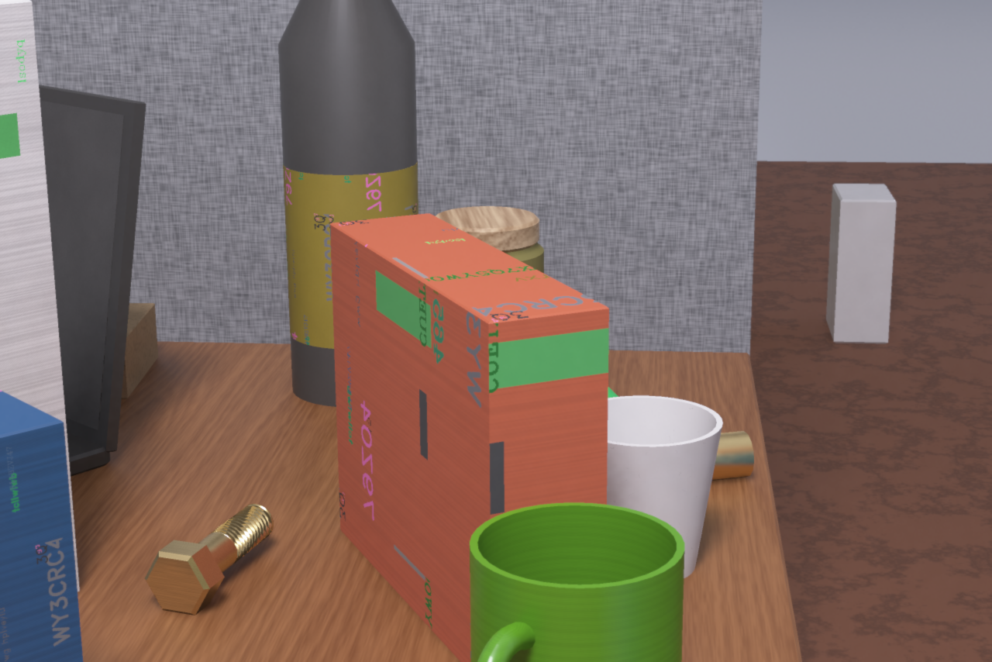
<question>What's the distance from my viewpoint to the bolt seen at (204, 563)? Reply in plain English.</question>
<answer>Roughly 836 millimetres from the viewpoint.</answer>
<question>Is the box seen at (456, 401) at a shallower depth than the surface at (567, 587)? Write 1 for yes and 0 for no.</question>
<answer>0</answer>
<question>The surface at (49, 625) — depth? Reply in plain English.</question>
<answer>That's 618 millimetres.</answer>
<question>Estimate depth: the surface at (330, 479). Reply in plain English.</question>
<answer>1013 millimetres, roughly.</answer>
